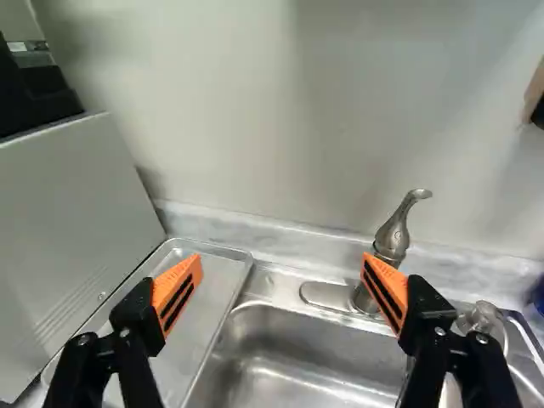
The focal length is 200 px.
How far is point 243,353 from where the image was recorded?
42.9 centimetres

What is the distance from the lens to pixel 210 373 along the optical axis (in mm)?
317

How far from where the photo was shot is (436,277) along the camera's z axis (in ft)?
1.293

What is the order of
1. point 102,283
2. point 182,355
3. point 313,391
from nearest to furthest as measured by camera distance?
point 182,355, point 102,283, point 313,391

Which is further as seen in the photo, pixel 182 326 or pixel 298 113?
pixel 182 326

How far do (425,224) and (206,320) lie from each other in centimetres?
43.4

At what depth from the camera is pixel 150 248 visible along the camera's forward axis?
441 mm

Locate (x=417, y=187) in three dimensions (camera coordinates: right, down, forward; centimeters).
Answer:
(23.1, -4.3, 33.3)

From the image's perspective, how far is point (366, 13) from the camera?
228mm

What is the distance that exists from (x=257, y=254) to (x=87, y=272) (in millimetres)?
301

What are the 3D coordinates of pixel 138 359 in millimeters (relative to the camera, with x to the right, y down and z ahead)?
(-65, 67, 91)

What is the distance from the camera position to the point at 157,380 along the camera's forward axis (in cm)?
28.7

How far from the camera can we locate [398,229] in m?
0.273

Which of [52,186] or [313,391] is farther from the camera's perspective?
[313,391]

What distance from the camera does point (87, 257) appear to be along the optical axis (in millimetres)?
314

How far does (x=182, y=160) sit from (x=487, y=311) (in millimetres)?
612

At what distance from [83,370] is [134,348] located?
0.069ft

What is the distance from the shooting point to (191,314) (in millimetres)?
366

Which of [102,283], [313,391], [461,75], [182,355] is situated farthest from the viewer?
[313,391]

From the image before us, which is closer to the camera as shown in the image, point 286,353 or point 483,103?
point 483,103

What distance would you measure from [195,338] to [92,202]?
27.3cm

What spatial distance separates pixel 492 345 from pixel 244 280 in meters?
0.369

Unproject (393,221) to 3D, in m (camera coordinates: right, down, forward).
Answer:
(0.158, 0.011, 0.278)
